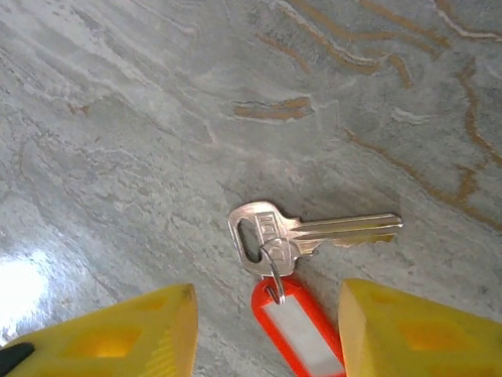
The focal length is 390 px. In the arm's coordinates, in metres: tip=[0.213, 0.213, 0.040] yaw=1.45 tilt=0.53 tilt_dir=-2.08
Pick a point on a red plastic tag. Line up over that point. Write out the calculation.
Red plastic tag: at (301, 344)
Going straight down, the gripper lands at: (309, 252)
Error right in the image ≈ -0.004 m
Error up in the image ≈ -0.036 m
Image right, in the arm's axes = (cos(yaw), sin(yaw)) = (cos(1.45), sin(1.45)) = (0.121, 0.993)
Image up, in the arm's axes = (-sin(yaw), cos(yaw)) = (-0.993, 0.121)
Move = error right × image right + error up × image up = -0.004 × (0.121, 0.993) + (-0.036) × (-0.993, 0.121) = (0.035, -0.008) m
New position = tip + move = (0.213, 0.213) + (0.035, -0.008) = (0.248, 0.205) m
Length of the move = √(0.035² + (-0.008)²) = 0.036 m
Lined up to begin with (within 0.02 m)? 0.036 ≥ 0.02, so no
